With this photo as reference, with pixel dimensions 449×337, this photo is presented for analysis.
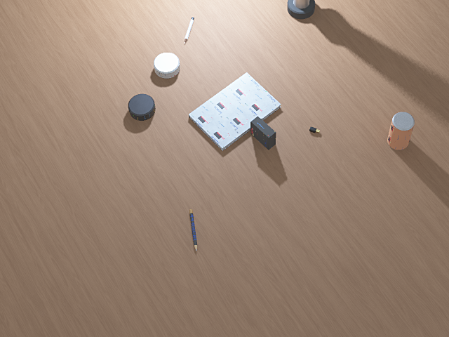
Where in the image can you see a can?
(166, 65)

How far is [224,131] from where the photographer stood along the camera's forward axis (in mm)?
2685

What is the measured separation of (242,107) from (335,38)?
1.371ft

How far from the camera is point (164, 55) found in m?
2.813

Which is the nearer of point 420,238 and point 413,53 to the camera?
point 420,238

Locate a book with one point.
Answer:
(233, 111)

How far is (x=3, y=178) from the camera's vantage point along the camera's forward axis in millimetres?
2648

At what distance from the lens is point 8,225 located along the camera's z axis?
256.9cm

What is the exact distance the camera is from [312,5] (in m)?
2.894

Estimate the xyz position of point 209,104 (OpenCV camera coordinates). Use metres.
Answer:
(-0.048, -0.202, 2.736)

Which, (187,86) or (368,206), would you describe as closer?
(368,206)

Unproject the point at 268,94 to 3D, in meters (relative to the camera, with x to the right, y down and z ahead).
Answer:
(0.140, -0.236, 2.747)

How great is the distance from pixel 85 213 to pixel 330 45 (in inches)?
38.52

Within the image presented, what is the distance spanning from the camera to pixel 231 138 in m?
2.671

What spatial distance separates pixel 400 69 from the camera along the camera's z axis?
2.794 meters

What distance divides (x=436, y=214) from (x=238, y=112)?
68.5cm

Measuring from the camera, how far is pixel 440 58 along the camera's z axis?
2810 millimetres

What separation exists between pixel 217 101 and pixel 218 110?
3.5 cm
